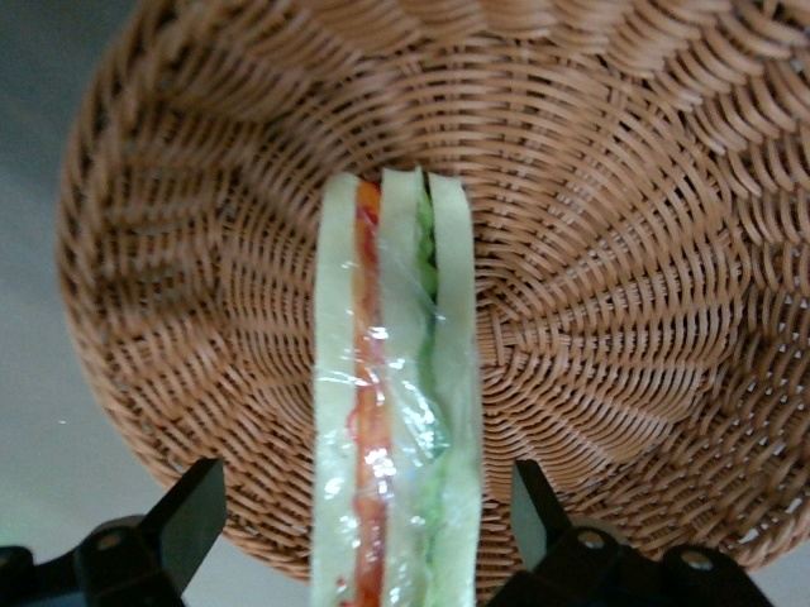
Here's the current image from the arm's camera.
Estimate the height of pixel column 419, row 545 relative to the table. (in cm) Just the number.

10.8

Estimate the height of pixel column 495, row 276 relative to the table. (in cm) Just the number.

1.7

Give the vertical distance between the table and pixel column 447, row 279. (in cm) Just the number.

5.1

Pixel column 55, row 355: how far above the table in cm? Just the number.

0.0

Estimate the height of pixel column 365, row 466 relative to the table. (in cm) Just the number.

9.7

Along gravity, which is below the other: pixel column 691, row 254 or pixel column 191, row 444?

pixel column 691, row 254

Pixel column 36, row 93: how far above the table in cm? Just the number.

0.0

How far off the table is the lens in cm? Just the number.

19.2

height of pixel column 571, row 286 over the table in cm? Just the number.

1.7

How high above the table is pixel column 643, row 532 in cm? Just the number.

3.9

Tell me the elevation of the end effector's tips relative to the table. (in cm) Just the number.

7.9

